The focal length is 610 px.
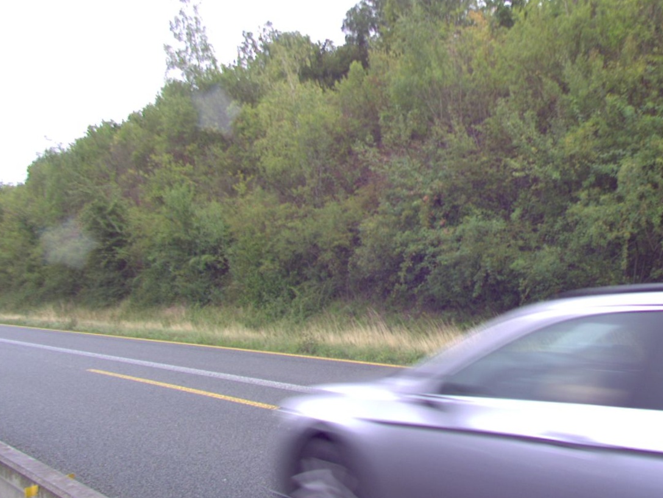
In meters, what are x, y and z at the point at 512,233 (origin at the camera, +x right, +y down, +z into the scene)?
(4.89, -0.42, 16.01)

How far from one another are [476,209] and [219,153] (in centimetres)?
1896

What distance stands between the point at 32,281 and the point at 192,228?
17.4 meters

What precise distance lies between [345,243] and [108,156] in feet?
123

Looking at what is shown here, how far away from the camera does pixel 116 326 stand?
26.2m

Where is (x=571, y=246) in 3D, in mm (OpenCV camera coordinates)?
(5966, -62, 14485)

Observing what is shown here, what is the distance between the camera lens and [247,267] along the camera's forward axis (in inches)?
891

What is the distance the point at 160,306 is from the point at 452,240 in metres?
16.5

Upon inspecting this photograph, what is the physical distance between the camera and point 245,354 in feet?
47.2

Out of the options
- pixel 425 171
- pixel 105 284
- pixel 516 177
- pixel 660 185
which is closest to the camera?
pixel 660 185

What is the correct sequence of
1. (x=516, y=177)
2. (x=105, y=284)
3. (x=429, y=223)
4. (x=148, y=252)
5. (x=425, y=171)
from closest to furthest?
(x=516, y=177), (x=429, y=223), (x=425, y=171), (x=148, y=252), (x=105, y=284)

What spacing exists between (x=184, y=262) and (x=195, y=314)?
13.2 feet

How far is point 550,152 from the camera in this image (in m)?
13.0

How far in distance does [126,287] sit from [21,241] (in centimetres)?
1735

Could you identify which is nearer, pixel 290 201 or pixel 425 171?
pixel 425 171

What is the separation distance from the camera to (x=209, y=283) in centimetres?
2497

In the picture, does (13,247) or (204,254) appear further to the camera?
(13,247)

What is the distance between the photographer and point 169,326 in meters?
22.3

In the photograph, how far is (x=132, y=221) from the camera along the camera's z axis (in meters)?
32.0

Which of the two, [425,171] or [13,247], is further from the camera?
[13,247]

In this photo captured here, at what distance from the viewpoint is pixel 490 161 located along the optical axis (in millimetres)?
15189

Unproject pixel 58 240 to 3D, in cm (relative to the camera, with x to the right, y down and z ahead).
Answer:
(-1573, -44, 3839)

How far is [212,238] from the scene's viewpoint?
2488cm
